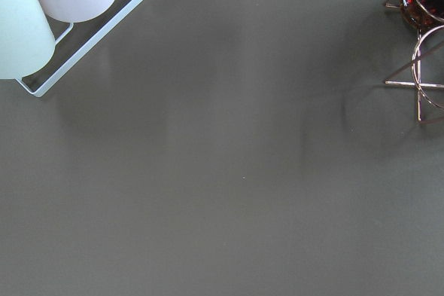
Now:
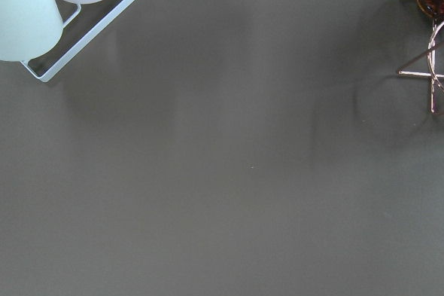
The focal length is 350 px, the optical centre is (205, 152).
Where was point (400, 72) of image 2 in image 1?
[387, 82]
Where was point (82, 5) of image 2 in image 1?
[74, 23]
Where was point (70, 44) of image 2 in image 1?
[63, 60]
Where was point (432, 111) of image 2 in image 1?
[419, 119]
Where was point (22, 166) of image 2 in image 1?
[17, 181]
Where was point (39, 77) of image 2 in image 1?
[33, 92]
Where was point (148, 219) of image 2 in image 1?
[142, 231]
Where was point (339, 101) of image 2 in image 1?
[327, 111]
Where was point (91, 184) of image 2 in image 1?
[85, 197]
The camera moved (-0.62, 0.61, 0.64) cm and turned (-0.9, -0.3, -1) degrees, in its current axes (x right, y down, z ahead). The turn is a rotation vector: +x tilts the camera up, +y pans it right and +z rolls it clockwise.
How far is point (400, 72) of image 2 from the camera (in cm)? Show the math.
Same point in image 1: (387, 82)
Lens distortion: small
Without the rotation = (387, 82) rotated by (0.9, 0.3, 1) degrees = (391, 79)
Shift in x = 391 - 400 = -9 px, too small to triangulate
Depth by eye ≈ 37.6 cm
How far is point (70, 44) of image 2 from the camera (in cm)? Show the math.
Same point in image 1: (63, 60)
Lens distortion: small
Without the rotation = (63, 60) rotated by (0.9, 0.3, 1) degrees = (66, 52)
Shift in y = 52 - 44 = 8 px, too small to triangulate
Depth by eye ≈ 37.7 cm
